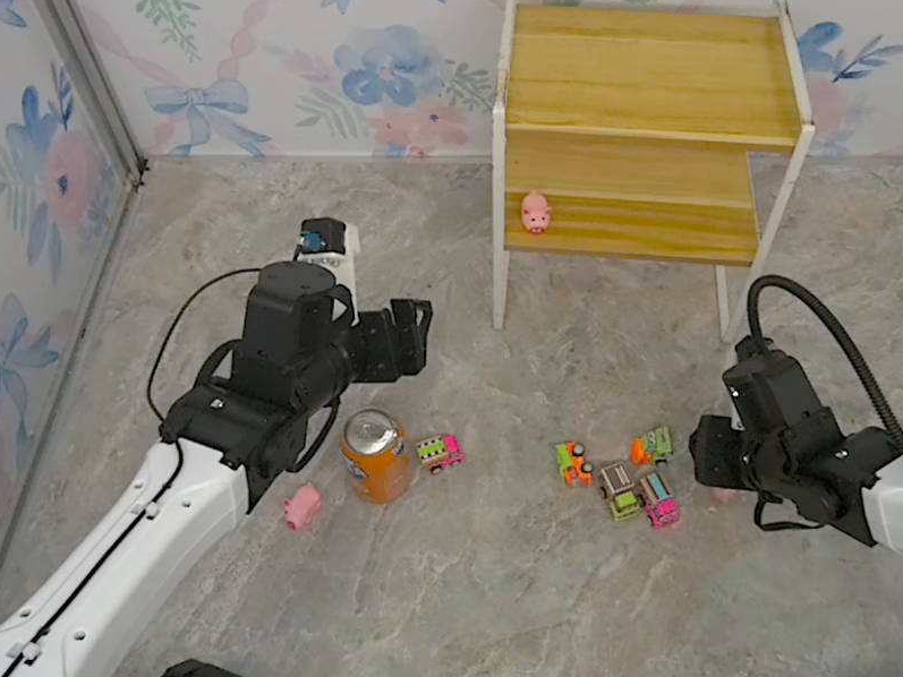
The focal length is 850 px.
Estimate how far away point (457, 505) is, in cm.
91.7
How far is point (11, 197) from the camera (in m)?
0.972
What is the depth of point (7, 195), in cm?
96.8
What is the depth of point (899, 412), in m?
0.983
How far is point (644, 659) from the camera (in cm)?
81.7
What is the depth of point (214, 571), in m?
0.868
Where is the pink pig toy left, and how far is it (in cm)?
(306, 502), 89.1 cm
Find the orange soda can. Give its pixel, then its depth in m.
(374, 454), 0.835 m
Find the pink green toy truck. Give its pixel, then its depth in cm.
(437, 452), 91.7 cm
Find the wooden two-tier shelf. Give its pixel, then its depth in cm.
(675, 135), 79.7 cm
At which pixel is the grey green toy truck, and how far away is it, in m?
(622, 491), 0.888 m
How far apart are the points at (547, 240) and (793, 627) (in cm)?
46.0
